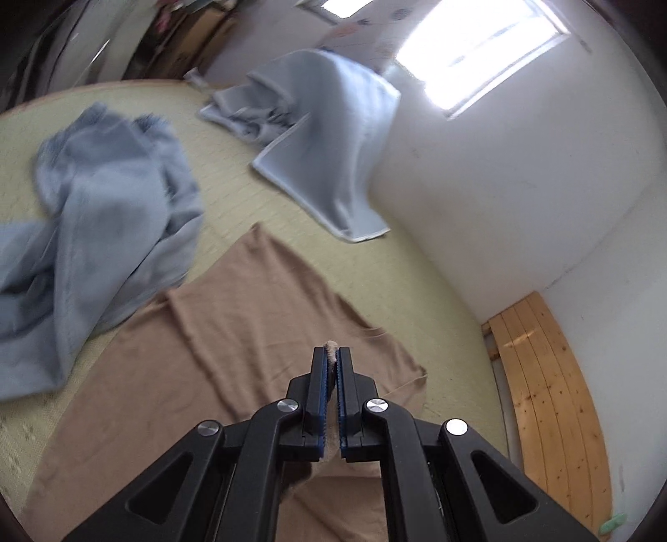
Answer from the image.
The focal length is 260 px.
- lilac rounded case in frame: NO
- the pale blue blanket at pixel column 334, row 138 observed depth: 67 centimetres
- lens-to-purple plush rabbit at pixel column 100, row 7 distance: Not in view
